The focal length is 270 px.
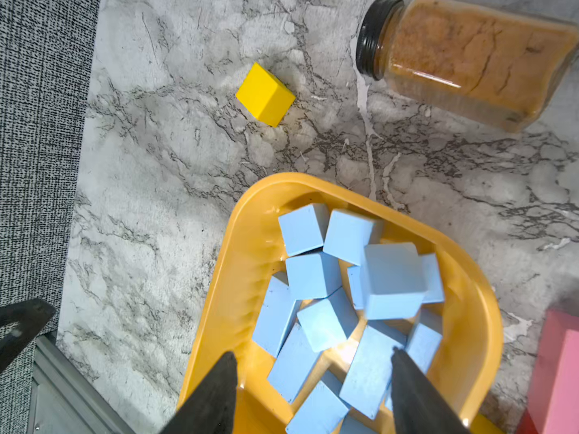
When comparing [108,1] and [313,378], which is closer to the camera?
[313,378]

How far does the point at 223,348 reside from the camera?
227 millimetres

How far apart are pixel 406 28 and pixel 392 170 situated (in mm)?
84

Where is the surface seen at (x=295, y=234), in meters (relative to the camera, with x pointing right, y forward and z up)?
(0.005, 0.201, -0.012)

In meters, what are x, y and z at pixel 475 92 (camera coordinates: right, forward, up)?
(0.100, 0.137, 0.062)

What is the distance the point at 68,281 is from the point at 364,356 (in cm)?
45.8

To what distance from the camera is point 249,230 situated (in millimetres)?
199

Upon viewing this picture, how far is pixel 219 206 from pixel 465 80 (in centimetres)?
23.0

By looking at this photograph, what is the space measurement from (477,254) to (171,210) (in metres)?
0.30

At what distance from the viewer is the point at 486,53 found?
5.12 inches

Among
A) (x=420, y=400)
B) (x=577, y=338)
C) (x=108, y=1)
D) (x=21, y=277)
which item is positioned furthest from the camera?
(x=21, y=277)

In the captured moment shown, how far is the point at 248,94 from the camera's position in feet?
0.73

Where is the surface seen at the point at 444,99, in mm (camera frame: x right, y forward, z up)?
(89, 148, 63)

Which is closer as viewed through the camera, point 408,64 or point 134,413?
point 408,64

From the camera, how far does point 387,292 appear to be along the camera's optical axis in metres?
0.14

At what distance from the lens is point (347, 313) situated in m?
0.20

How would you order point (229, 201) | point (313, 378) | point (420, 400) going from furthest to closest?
point (229, 201) → point (313, 378) → point (420, 400)

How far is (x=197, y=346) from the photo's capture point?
0.666 ft

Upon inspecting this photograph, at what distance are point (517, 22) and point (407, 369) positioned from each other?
15.9cm

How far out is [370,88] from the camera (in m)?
0.20

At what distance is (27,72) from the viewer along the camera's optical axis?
40.6 cm

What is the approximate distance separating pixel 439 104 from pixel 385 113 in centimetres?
4.8

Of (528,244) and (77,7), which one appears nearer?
(528,244)
